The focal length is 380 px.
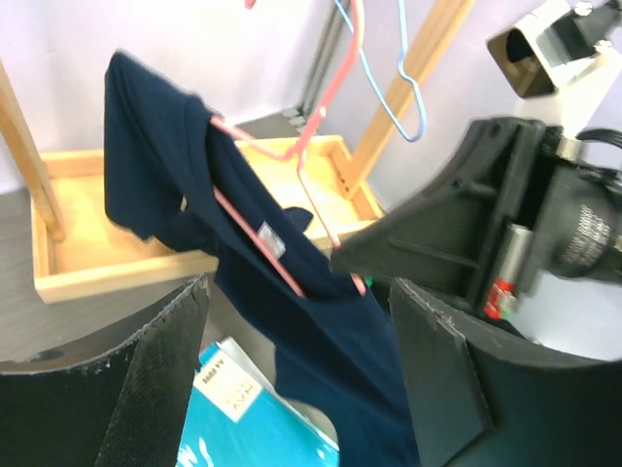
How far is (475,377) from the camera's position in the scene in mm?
78

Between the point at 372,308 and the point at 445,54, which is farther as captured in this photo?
the point at 445,54

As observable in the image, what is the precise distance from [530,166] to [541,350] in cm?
13.6

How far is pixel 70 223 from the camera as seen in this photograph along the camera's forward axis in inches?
23.44

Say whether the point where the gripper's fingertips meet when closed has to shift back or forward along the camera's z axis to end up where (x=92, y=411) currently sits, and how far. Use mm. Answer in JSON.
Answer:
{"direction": "back", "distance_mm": 82}

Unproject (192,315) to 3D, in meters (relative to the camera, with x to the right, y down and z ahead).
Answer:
(-0.040, 0.027, 0.129)

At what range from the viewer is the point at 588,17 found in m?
0.174

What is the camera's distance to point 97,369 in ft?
0.226

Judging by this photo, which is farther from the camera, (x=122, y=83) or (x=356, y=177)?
(x=356, y=177)

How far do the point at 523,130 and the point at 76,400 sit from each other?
20.0cm

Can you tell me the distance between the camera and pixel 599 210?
0.630 ft

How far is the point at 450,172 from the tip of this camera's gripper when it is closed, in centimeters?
11.4

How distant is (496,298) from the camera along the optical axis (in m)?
0.194

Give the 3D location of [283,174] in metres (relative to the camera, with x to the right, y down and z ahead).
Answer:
(-0.059, -0.125, 0.784)

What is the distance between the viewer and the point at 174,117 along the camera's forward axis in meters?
0.282

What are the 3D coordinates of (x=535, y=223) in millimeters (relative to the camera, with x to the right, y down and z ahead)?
(111, -6, 189)

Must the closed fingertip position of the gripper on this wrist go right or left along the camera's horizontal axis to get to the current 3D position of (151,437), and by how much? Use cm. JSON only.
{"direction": "left", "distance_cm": 3.6}

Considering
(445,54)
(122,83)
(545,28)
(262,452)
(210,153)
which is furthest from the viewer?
(445,54)

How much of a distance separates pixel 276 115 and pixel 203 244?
44.3cm

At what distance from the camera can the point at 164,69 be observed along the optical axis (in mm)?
625

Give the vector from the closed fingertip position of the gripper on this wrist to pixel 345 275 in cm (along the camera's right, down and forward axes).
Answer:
(2.6, 0.9, 10.5)

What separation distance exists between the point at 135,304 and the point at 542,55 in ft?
1.872

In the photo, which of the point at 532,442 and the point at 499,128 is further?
the point at 499,128

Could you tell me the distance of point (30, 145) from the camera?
1.427ft

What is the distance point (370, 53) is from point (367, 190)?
0.274m

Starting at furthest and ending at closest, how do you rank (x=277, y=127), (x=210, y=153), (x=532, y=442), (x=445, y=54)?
(x=277, y=127) > (x=445, y=54) > (x=210, y=153) > (x=532, y=442)
